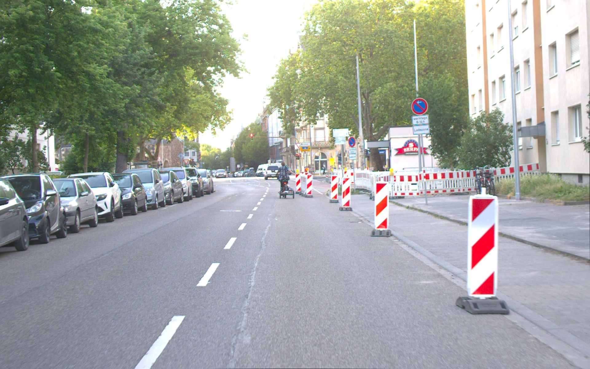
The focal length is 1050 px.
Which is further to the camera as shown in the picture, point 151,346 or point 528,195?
point 528,195

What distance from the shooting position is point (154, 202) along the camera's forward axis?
38.6 metres

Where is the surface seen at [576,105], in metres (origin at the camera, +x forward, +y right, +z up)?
(40.73, 10.96, 2.87)

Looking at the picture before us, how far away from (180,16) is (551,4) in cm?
2330

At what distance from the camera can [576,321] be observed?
1023 cm

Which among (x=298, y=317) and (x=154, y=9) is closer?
(x=298, y=317)

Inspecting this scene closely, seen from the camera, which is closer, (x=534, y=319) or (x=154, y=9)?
(x=534, y=319)

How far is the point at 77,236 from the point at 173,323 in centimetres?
1506

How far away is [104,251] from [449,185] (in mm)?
28342

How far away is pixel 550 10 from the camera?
4712 centimetres

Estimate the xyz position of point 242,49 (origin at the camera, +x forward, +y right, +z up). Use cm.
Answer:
(6215, -299, 773)

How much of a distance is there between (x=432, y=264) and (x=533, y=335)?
7.01m

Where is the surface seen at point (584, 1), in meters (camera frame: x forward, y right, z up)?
(38.61, 10.67, 6.54)

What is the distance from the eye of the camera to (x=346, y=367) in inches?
321

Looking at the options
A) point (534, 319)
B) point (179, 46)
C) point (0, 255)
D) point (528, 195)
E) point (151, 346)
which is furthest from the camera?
point (179, 46)

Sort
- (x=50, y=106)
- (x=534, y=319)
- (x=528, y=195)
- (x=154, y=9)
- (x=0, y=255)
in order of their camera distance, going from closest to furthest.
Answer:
(x=534, y=319)
(x=0, y=255)
(x=528, y=195)
(x=50, y=106)
(x=154, y=9)

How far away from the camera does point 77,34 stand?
39.0m

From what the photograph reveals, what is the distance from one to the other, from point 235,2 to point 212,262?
50.4 m

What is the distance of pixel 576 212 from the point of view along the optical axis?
2779 cm

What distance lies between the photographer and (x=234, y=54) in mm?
61468

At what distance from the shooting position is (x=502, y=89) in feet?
203

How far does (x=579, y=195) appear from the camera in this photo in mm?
32806

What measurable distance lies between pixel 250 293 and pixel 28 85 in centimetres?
2861
